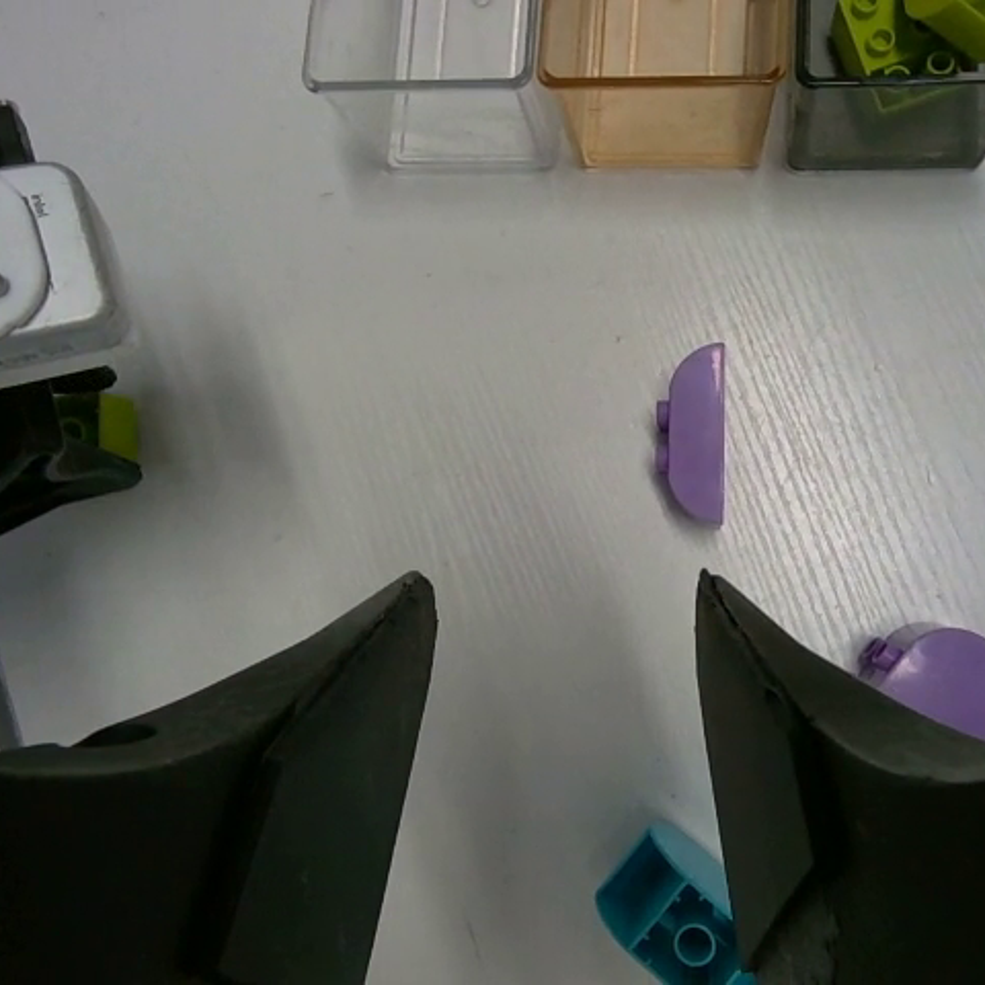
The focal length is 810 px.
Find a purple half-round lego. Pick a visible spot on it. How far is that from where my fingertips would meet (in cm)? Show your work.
Where the fingertips would meet: pixel (563, 594), depth ≈ 14.9 cm
Purple half-round lego: pixel (694, 431), depth ≈ 27.8 cm
Forward = object depth − fingertip depth = 27.8 − 14.9 = 12.9 cm
Right of the fingertips ≈ 4.0 cm
Down from the fingertips ≈ -4.2 cm
Total distance = √(forward² + right² + down²) = √(12.9² + 4.0² + (-4.2)²) = 14.1 cm
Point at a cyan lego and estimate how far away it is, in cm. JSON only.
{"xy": [670, 924], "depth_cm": 25.7}
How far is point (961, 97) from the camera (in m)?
0.254
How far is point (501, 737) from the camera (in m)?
0.309
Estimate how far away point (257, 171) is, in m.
0.342
